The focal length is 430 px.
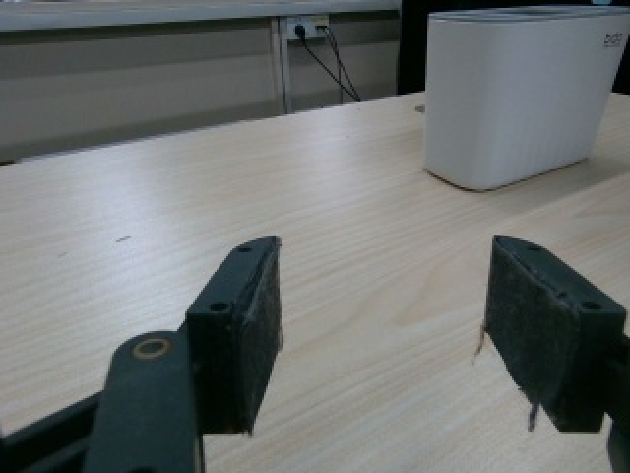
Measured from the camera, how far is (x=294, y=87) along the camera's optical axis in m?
1.599

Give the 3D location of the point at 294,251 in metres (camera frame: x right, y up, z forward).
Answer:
(-0.011, -0.008, 0.245)

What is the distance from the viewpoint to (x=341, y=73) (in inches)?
63.93

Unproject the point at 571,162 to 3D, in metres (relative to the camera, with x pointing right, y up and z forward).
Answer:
(0.208, 0.060, 0.328)

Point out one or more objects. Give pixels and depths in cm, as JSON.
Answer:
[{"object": "holder", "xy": [522, 93], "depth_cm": 26.4}]

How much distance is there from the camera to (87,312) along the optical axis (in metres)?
0.209

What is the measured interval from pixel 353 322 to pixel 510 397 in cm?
7.1

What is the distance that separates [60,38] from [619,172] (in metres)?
1.376

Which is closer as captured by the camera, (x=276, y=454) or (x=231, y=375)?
(x=231, y=375)

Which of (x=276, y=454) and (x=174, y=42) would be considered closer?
(x=276, y=454)

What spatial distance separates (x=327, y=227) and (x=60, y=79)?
1.294 meters

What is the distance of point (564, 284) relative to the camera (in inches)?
2.85

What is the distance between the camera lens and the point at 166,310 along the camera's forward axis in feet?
0.677

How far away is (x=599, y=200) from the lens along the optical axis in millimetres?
279

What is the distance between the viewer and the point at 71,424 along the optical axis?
0.214 ft

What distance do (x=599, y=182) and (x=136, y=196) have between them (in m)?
0.342

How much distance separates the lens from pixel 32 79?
1.224 m

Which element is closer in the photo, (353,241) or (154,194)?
(353,241)
